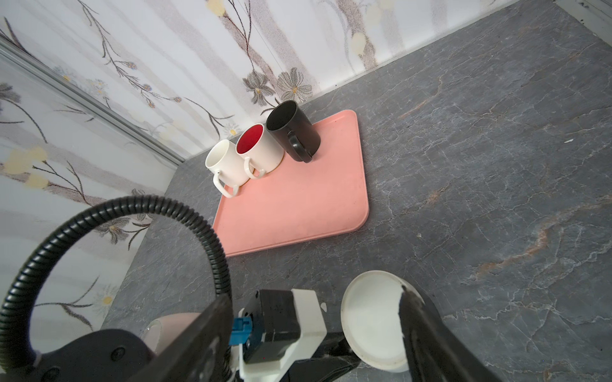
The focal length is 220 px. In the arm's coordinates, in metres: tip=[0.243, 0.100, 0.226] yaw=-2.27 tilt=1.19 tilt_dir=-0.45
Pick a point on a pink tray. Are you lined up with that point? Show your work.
Pink tray: pixel (307, 202)
Where the gripper would land if it went straight down: (388, 330)
Gap right in the image ≈ -0.136 m
Gap up in the image ≈ 0.211 m
Image right, in the arm's axes = (cos(yaw), sin(yaw)) = (cos(-2.27), sin(-2.27)) = (-0.644, -0.765)
Image up, in the arm's axes = (-sin(yaw), cos(yaw)) = (0.765, -0.644)
Move = gap right × image right + gap up × image up = -0.136 × (-0.644, -0.765) + 0.211 × (0.765, -0.644) = (0.249, -0.032) m
New position = tip + move = (0.243, 0.100) + (0.249, -0.032) = (0.492, 0.068) m
Distance to move = √(0.249² + (-0.032)²) = 0.251 m
Lined up (within 0.02 m)? 0.251 ≥ 0.02, so no
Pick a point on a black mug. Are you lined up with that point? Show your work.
Black mug: pixel (290, 128)
Where the gripper would land if it went straight down: (388, 330)
Gap right in the image ≈ -0.120 m
Gap up in the image ≈ 0.315 m
Image right, in the arm's axes = (cos(yaw), sin(yaw)) = (cos(-2.27), sin(-2.27)) = (-0.644, -0.765)
Image up, in the arm's axes = (-sin(yaw), cos(yaw)) = (0.765, -0.644)
Move = gap right × image right + gap up × image up = -0.120 × (-0.644, -0.765) + 0.315 × (0.765, -0.644) = (0.318, -0.111) m
New position = tip + move = (0.243, 0.100) + (0.318, -0.111) = (0.561, -0.011) m
Distance to move = √(0.318² + (-0.111)²) = 0.337 m
Lined up (within 0.02 m)? 0.337 ≥ 0.02, so no
